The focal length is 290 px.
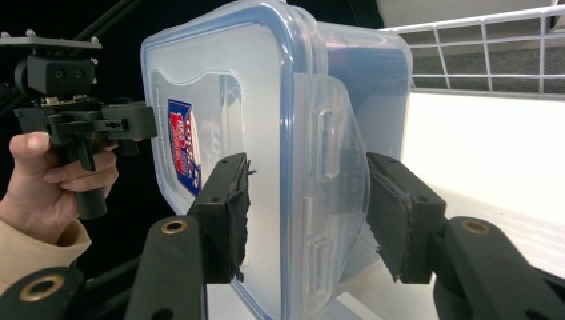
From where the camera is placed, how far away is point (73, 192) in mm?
280

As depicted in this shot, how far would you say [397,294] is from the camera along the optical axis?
12.24 inches

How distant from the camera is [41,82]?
0.242 metres

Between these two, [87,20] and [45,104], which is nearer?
[45,104]

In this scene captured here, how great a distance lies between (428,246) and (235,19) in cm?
9.4

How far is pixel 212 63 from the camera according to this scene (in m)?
0.150

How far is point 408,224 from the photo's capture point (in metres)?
0.072

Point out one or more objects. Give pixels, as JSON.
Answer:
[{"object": "big box", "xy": [280, 134]}]

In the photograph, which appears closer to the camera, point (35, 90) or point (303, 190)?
point (303, 190)

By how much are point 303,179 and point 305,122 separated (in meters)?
0.017

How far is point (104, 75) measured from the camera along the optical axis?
3.295 ft

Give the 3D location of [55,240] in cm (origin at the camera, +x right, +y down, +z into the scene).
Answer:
(-25.2, 9.0, 32.0)

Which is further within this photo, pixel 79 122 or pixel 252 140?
pixel 79 122

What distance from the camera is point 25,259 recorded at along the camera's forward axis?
0.296 metres

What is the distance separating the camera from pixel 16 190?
263 mm

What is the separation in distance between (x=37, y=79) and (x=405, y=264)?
30.5 cm

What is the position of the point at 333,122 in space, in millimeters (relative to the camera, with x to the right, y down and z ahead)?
(15, -11, 86)

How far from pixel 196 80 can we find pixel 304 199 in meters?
0.126
